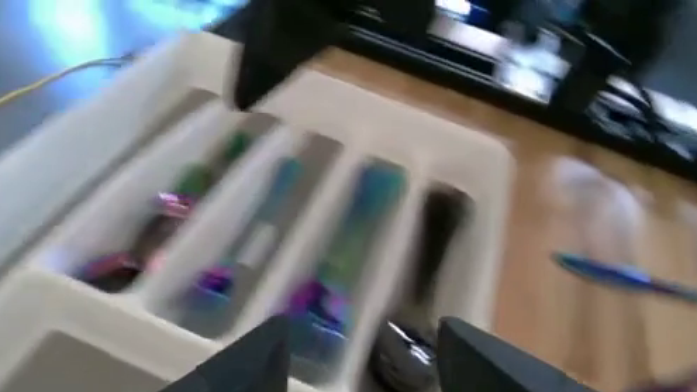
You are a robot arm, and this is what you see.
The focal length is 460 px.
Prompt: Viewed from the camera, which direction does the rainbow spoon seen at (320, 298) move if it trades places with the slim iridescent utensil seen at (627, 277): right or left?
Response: right

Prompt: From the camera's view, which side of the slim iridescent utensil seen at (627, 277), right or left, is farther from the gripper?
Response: right

